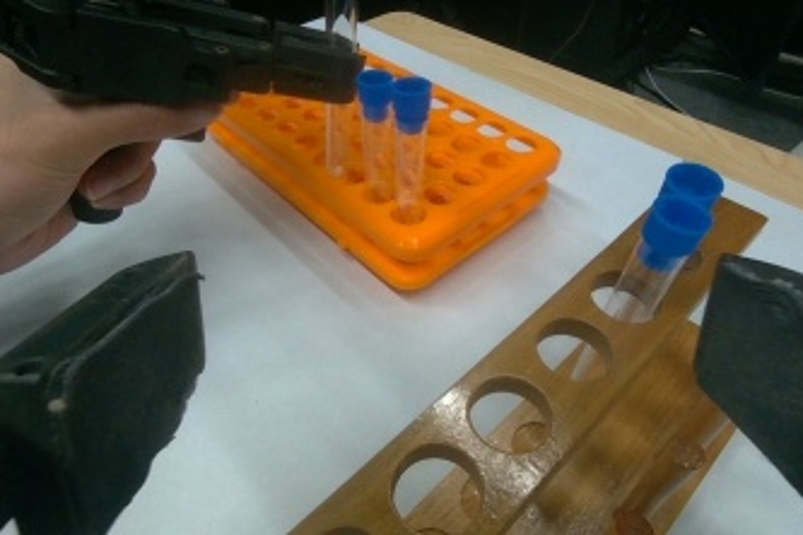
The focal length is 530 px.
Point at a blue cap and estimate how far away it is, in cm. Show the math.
Pixel: (411, 87)
Edge pixels: (412, 78), (412, 133)
Span in the image = 133 − 78 = 55 px
Real span ≈ 2.2 cm
Depth = focal length × real span / span in the image = 530 × 2.2 / 55 = 21.2 cm
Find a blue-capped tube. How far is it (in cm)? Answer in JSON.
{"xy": [678, 225], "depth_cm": 14.8}
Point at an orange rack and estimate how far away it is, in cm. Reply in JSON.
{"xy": [490, 162], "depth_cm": 30.3}
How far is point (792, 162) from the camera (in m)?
0.399
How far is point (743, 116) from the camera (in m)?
1.583
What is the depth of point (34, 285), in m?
0.299
